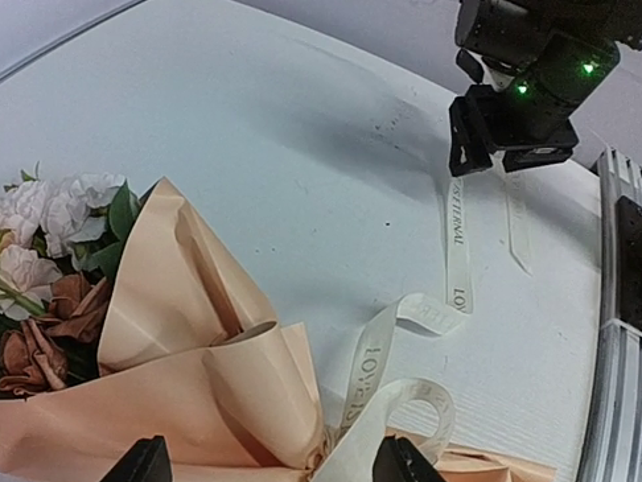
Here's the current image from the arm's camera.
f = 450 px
Note to self: check how much farther the surface at (212, 242) is from the camera than the surface at (75, 410). [inches] Number only.
Answer: 1.8
Could you check which is nearer to the camera, the surface at (484, 366) or the surface at (567, 188)?
Answer: surface at (484, 366)
Taking depth into account, what's the distance between the surface at (484, 366) and the surface at (567, 188) (inches)? Number only.
Answer: 11.7
Check whether the distance from the camera to the surface at (505, 114) is below 20 inches. Return a boolean.
Answer: True
Report the depth value at the surface at (436, 288). [inches] Number only.
Answer: 14.6
distance the surface at (212, 242) and the surface at (505, 114)
[inches] Number only.
Answer: 10.6
If I'm looking through this camera, how far away is the surface at (382, 326) (inches)? Number only.
Answer: 12.2
